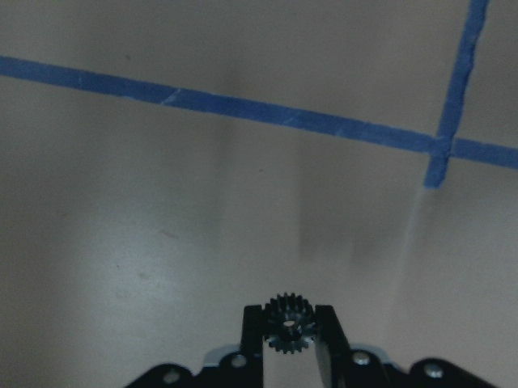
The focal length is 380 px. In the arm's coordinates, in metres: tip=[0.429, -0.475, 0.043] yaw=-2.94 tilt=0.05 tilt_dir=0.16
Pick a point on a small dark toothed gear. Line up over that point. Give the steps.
Small dark toothed gear: pixel (290, 318)
Spot straight below the gripper: (288, 329)
Error right in the picture: about 0.001 m
Error up in the picture: about 0.008 m
Picture right, in the arm's axes = (cos(yaw), sin(yaw)) = (cos(-2.94), sin(-2.94)) = (-0.980, -0.200)
Picture up, in the arm's axes = (-sin(yaw), cos(yaw)) = (0.200, -0.980)
Move = error right * picture right + error up * picture up = 0.001 * (-0.980, -0.200) + 0.008 * (0.200, -0.980) = (0.001, -0.008) m
Target = tip + move = (0.429, -0.475) + (0.001, -0.008) = (0.430, -0.483) m
Distance to move = sqrt(0.001^2 + (-0.008)^2) = 0.008 m
Already lined up (within 0.02 m)? 0.008 < 0.02, so yes
